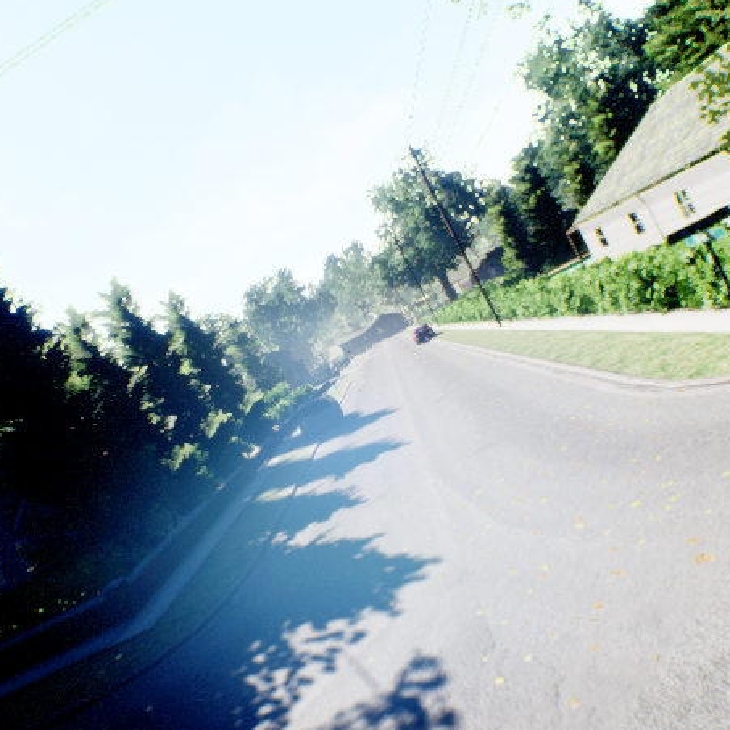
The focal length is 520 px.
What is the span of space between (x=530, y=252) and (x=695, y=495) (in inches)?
2443

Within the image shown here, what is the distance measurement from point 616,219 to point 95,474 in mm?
33728

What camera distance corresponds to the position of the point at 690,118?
2791cm

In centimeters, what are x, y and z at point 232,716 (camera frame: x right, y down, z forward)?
(-164, 433, 610)

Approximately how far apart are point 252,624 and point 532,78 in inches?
3342

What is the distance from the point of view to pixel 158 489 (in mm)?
15135

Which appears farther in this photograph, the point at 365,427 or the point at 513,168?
the point at 513,168

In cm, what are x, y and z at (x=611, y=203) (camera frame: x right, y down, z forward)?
(1522, -999, 3393)

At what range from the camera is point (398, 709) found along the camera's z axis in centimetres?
499

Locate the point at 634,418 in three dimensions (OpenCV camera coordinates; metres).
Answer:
(4.54, 0.93, 9.18)

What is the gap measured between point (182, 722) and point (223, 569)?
5361 millimetres

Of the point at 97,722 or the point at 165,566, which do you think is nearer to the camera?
the point at 97,722

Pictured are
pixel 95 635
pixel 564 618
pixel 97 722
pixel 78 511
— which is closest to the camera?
pixel 564 618

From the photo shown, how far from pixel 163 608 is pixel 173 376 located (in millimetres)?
13561

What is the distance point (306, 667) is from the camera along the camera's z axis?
6.39 meters

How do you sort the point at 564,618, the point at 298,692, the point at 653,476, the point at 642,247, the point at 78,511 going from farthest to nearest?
the point at 642,247
the point at 78,511
the point at 653,476
the point at 298,692
the point at 564,618

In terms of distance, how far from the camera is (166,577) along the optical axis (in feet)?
44.1

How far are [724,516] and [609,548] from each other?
114cm

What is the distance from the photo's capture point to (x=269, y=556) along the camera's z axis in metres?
11.4

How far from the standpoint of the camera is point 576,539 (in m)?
6.44

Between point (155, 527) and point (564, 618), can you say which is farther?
point (155, 527)

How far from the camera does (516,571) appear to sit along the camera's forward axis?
6.36 m

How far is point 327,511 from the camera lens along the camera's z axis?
1261 centimetres
